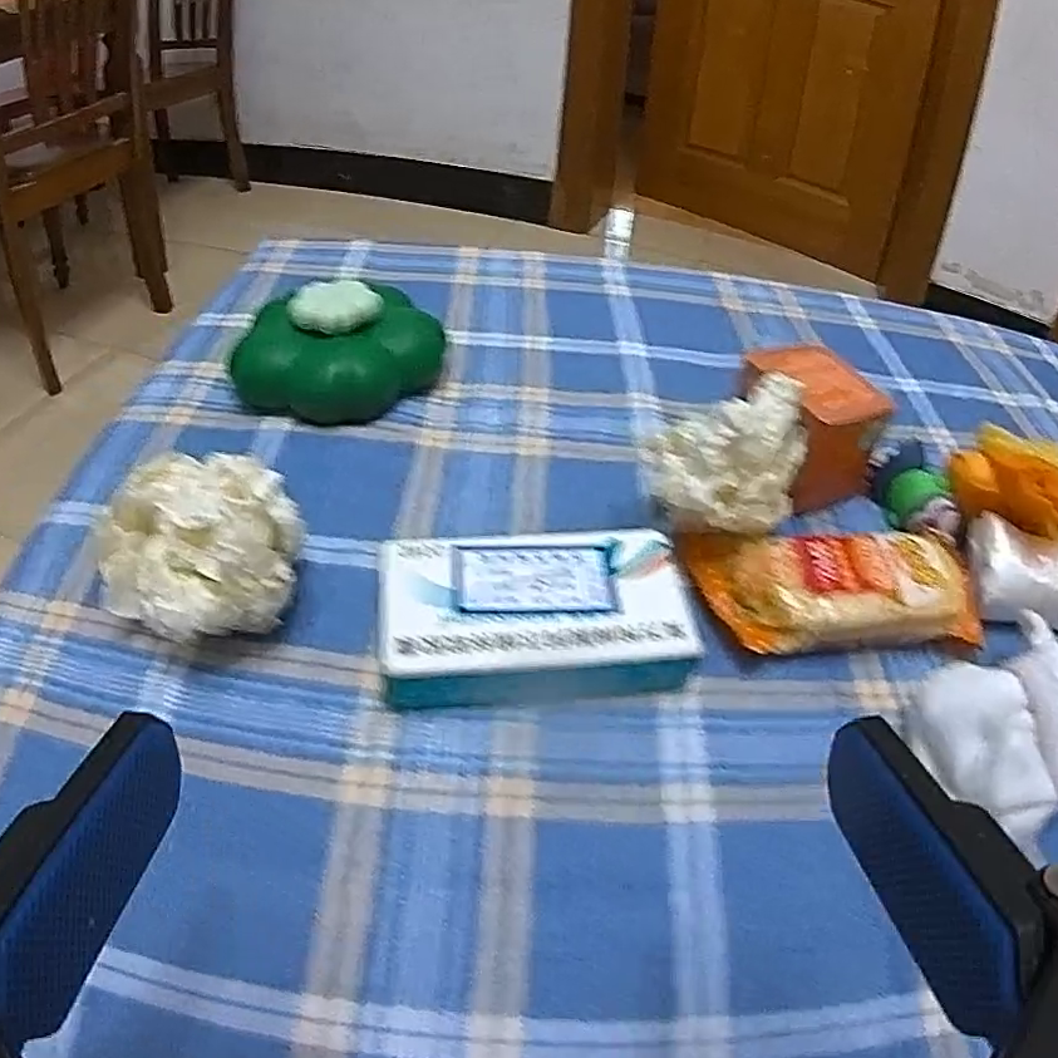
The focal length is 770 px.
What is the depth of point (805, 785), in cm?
19.7
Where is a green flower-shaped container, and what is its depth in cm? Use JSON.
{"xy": [299, 372], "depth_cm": 30.2}
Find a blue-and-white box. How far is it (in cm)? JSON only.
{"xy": [521, 616], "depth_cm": 21.7}
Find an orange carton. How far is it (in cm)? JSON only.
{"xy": [849, 412], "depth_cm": 26.3}
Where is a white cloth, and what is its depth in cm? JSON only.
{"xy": [1009, 741], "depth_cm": 17.1}
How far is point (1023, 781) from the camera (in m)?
0.163
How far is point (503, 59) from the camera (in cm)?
173.3
